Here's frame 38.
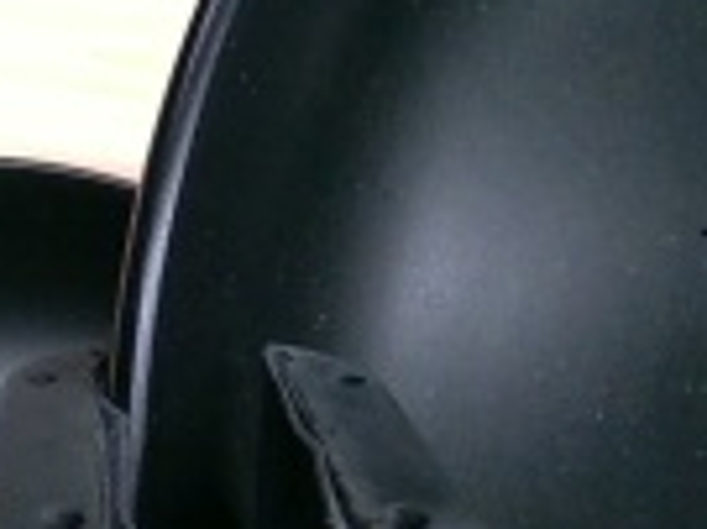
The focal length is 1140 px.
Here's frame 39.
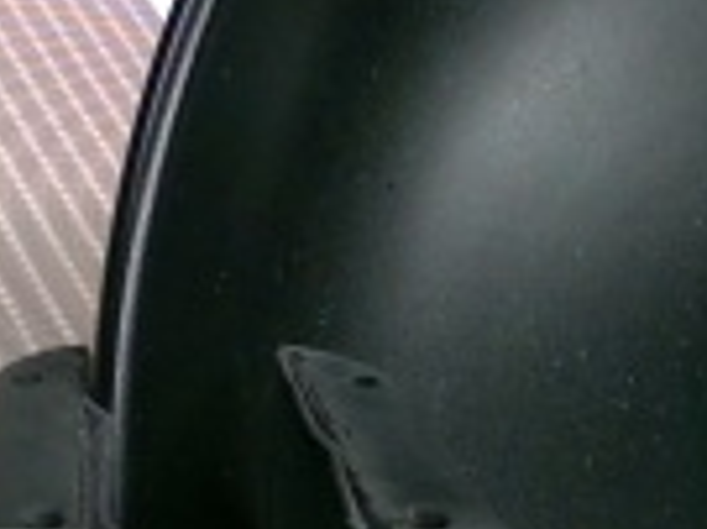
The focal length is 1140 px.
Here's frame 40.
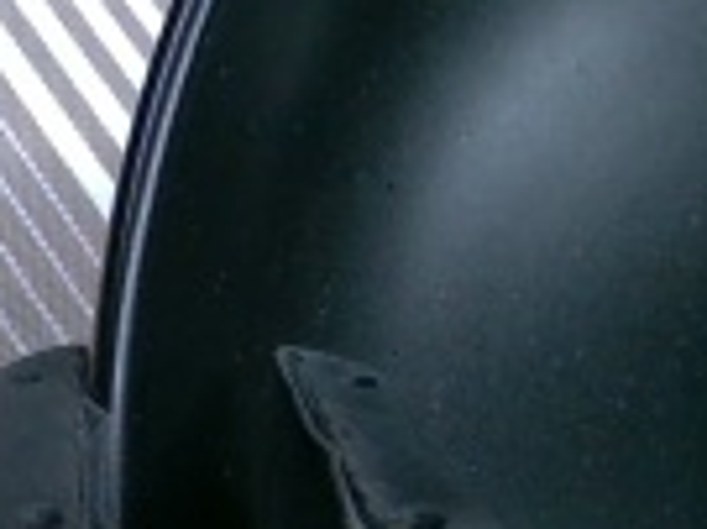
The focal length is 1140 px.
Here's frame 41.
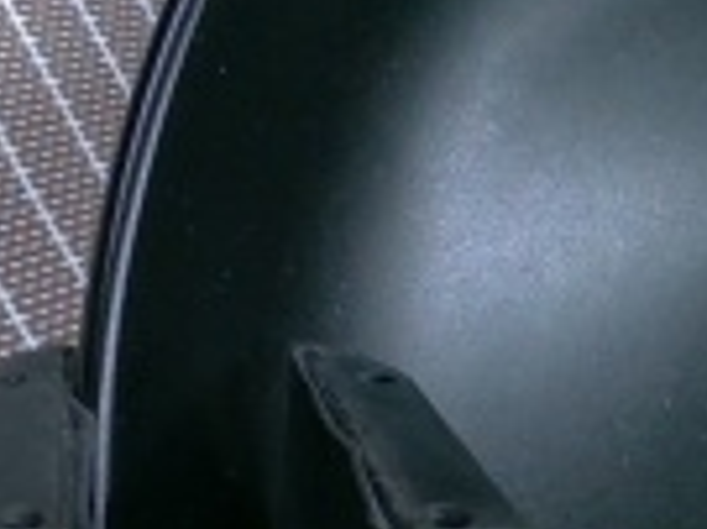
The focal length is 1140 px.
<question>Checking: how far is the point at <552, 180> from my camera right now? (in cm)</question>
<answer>15.4cm.</answer>
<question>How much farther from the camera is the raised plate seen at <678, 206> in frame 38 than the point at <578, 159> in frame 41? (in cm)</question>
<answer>2.5cm.</answer>
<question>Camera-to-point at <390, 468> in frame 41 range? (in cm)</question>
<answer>8.5cm.</answer>
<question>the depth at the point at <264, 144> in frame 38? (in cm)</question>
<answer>13.0cm.</answer>
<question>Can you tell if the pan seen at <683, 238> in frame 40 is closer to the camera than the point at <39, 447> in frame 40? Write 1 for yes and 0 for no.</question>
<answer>0</answer>
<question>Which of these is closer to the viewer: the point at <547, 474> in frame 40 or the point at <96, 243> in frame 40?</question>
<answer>The point at <547, 474> in frame 40.</answer>
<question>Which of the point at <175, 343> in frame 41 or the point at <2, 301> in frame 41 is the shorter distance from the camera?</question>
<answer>The point at <175, 343> in frame 41.</answer>
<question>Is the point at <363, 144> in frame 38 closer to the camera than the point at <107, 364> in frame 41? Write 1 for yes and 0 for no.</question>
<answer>0</answer>
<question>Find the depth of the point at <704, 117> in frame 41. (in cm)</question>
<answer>16.5cm.</answer>
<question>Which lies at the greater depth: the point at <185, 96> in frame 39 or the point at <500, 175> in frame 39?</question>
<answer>The point at <500, 175> in frame 39.</answer>
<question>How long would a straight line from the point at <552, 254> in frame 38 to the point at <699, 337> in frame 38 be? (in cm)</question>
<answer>2.8cm.</answer>
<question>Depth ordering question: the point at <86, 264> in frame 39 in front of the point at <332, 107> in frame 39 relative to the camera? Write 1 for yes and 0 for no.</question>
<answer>0</answer>
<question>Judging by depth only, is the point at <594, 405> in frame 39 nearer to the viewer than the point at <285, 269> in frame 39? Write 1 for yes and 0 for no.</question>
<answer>0</answer>
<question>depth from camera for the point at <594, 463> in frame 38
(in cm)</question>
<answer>16.9cm.</answer>
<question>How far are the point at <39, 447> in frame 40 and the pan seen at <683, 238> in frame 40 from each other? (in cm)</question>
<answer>11.4cm.</answer>
